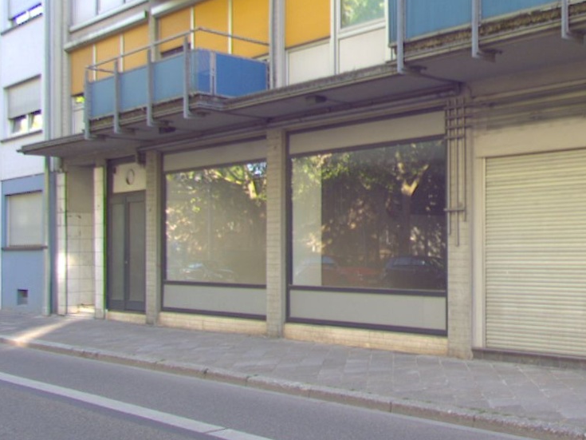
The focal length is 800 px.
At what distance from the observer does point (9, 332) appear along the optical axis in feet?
56.7

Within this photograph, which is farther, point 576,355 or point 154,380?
point 154,380

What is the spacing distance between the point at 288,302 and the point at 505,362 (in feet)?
14.7

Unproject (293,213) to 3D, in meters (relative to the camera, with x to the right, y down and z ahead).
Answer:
(0.03, -0.10, 13.34)

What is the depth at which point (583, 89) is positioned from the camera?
29.6 feet

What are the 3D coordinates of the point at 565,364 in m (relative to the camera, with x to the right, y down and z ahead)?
(3.22, 1.67, 9.00)

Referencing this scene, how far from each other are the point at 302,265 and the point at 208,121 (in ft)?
9.17

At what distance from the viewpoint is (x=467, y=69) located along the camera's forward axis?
9.50 m

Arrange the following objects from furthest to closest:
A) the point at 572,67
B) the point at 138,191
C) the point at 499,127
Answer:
the point at 138,191, the point at 499,127, the point at 572,67

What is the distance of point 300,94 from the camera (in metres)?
11.4

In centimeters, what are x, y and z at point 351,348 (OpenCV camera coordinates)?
(90, 187, 1196)

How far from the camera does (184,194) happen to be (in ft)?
55.4

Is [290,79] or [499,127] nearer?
[499,127]

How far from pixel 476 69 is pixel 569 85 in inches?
44.5

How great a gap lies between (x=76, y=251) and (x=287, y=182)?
818cm

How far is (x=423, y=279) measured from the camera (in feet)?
69.8

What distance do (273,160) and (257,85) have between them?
1.19m

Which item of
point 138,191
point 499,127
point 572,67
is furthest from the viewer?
point 138,191

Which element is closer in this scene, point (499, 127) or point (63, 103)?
point (499, 127)

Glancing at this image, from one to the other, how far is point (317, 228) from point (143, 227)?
185 inches

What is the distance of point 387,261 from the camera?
20.5m

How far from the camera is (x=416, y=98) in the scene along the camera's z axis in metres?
10.8

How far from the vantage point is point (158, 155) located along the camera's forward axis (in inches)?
652
